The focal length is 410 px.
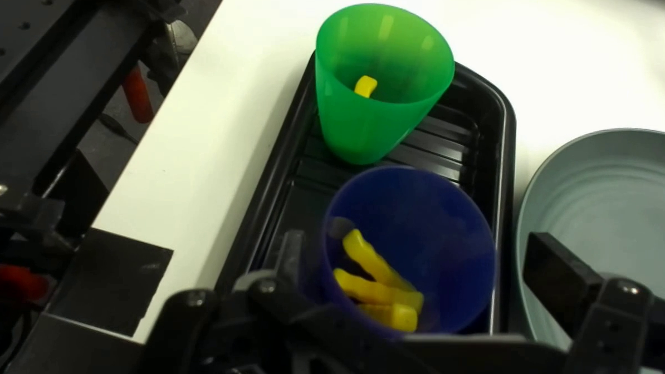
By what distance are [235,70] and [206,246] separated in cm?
13.8

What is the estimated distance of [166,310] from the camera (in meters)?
0.103

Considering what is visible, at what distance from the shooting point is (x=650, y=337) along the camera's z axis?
11.1 cm

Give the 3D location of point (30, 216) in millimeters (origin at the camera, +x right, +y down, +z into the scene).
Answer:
(-142, 14, 193)

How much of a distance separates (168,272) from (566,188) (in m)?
0.266

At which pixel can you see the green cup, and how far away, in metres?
(355, 130), 0.233 metres

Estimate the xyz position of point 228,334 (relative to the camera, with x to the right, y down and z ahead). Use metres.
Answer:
(-0.028, 0.040, 0.111)

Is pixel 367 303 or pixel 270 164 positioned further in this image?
pixel 270 164

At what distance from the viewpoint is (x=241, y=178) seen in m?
0.265

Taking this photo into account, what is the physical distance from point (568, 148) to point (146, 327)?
283 mm

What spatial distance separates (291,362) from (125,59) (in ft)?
0.852

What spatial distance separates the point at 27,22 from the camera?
0.268 meters

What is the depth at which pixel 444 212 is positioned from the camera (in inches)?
7.88

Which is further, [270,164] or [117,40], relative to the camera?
[117,40]

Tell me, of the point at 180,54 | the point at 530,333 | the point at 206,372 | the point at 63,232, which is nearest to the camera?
the point at 206,372

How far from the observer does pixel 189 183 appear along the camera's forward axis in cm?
25.7

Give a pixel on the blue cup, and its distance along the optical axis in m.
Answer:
(433, 231), 0.210 m

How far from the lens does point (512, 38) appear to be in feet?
1.225

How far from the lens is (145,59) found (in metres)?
0.324
